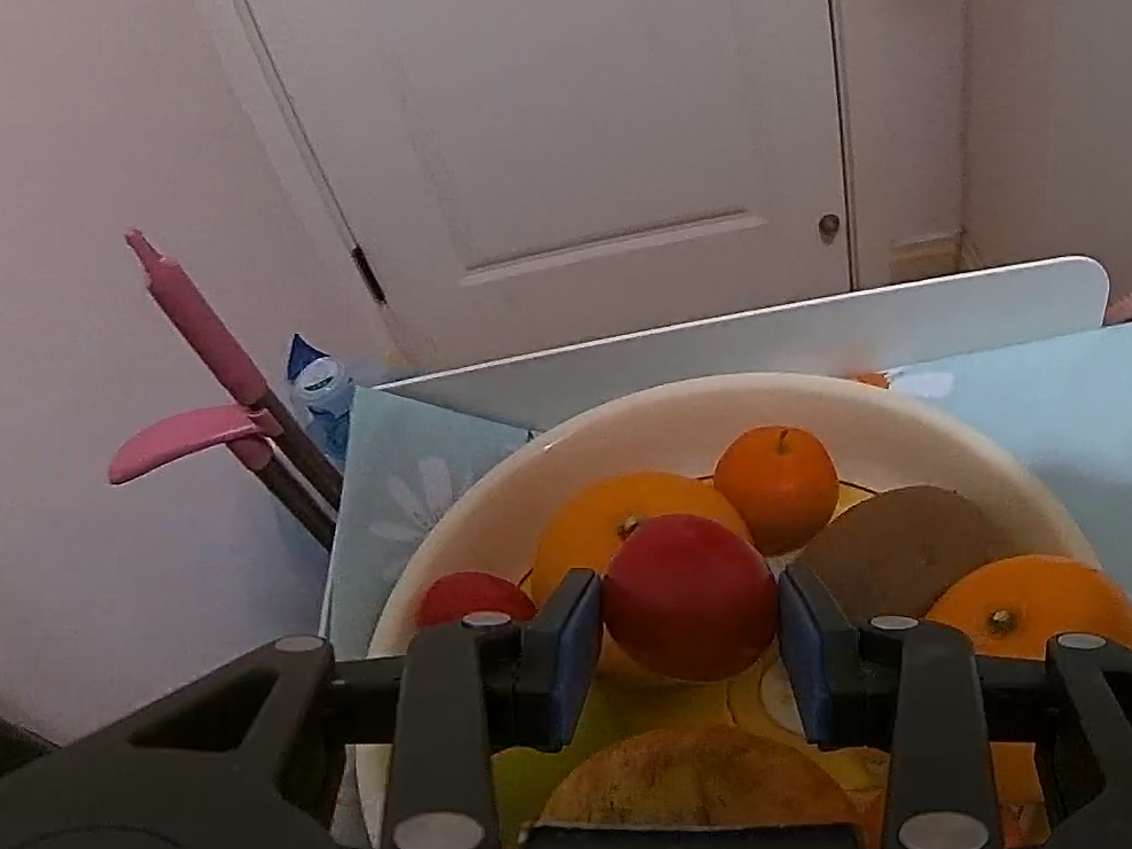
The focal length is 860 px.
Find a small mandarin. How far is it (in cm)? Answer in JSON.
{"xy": [777, 478], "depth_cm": 24.7}
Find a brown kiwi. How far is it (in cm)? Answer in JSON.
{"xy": [903, 536], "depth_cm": 22.0}
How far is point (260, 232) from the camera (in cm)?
109.1
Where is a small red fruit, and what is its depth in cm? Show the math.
Pixel: (687, 599)
Endpoints: (691, 515), (691, 680)
Size in the image = 680 - 515 = 165 px
Physical size: about 3.0 cm
Depth = focal length * physical size / size in the image = 860 * 3.0 / 165 = 15.6 cm
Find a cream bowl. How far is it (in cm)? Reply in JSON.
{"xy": [976, 452], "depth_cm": 24.3}
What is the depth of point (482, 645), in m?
0.105
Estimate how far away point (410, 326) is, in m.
1.413
